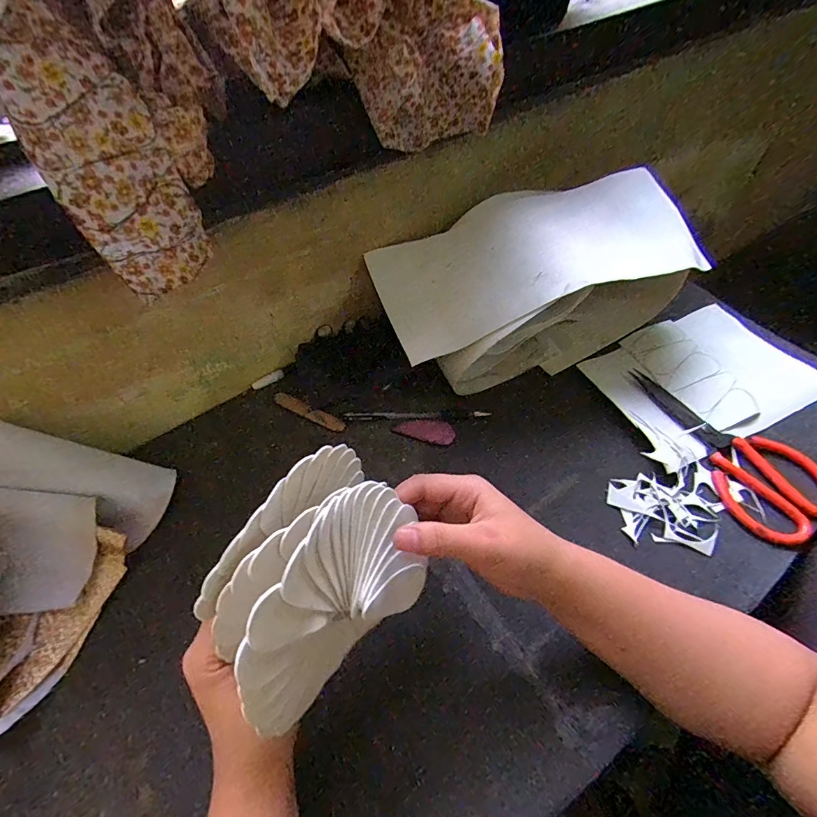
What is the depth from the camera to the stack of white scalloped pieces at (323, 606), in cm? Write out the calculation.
Opposite edges: (416, 512), (237, 694)
Physical size parallel to the image plane: about 14.9 cm
Apparent size = sqrt((416 - 237)^2 + (694 - 512)^2) = 255 px
Focal length: about 440 px
Depth = focal length * physical size / apparent size = 440 * 14.9 / 255 = 25.7 cm
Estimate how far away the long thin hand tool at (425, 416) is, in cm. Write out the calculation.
Opposite edges: (342, 415), (491, 415)
Physical size parallel to the image plane: about 16.0 cm
Apparent size = 491 - 342 = 149 px
Depth = focal length * physical size / apparent size = 440 * 16.0 / 149 = 47.2 cm
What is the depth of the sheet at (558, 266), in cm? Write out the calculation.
Opposite edges: (399, 342), (682, 215)
Physical size parallel to the image plane: about 35.4 cm
Apparent size = sqrt((682 - 399)^2 + (342 - 215)^2) = 310 px
Depth = focal length * physical size / apparent size = 440 * 35.4 / 310 = 50.2 cm
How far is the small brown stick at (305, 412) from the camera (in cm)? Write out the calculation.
Opposite edges: (274, 395), (345, 430)
Physical size parallel to the image plane: about 8.7 cm
Apparent size = sqrt((345 - 274)^2 + (430 - 395)^2) = 79 px
Depth = focal length * physical size / apparent size = 440 * 8.7 / 79 = 48.5 cm
